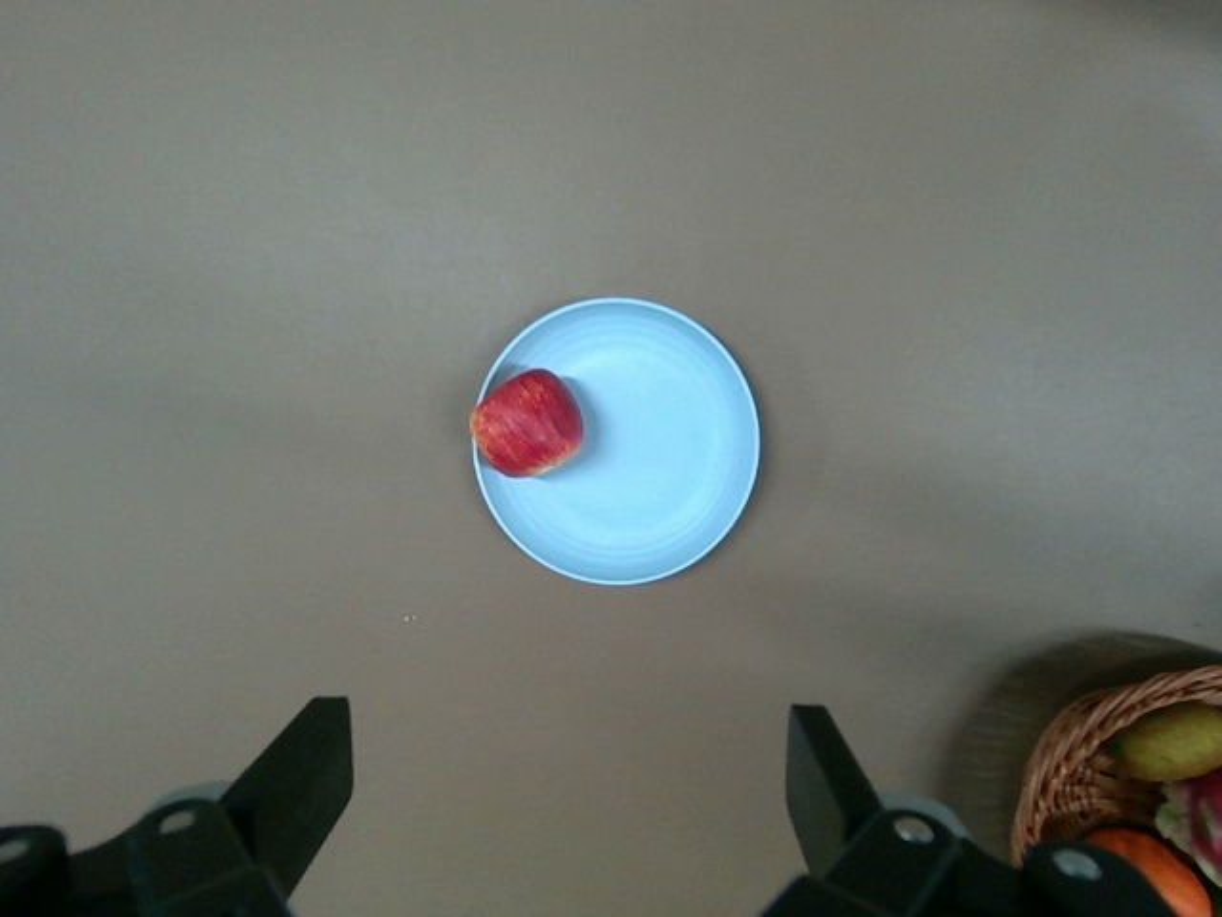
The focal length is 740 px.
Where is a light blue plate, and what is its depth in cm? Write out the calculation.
Location: (655, 488)
Opposite edges: (616, 298), (616, 583)
Span in the image = 583 - 298 = 285 px
Actual span ~ 20.0 cm
Depth = focal length * actual span / span in the image = 740 * 20.0 / 285 = 51.9 cm
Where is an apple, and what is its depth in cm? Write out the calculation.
Location: (527, 428)
Opposite edges: (480, 449), (575, 401)
Span in the image = sqrt((575 - 480)**2 + (449 - 401)**2) = 106 px
Actual span ~ 7.0 cm
Depth = focal length * actual span / span in the image = 740 * 7.0 / 106 = 48.9 cm
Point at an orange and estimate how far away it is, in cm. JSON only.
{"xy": [1173, 883], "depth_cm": 45.6}
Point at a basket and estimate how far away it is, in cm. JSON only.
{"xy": [1075, 791], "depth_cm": 51.8}
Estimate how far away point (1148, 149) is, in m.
0.480
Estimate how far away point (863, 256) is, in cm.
50.5
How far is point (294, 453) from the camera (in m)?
0.562
